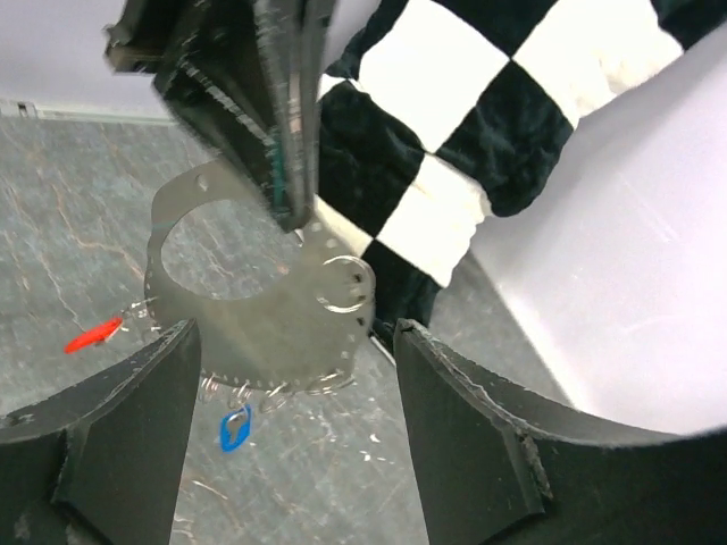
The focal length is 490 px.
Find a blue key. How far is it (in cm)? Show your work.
Pixel: (235, 422)
Edges: (236, 410), (236, 447)
Size in pixels = 447 - 410 = 37 px
True size: about 3.5 cm
Distance from the camera = focal length * true size / size in pixels = 490 * 3.5 / 37 = 46.4 cm
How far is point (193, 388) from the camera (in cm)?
13.5
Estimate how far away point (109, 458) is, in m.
0.078
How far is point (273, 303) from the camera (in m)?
0.225
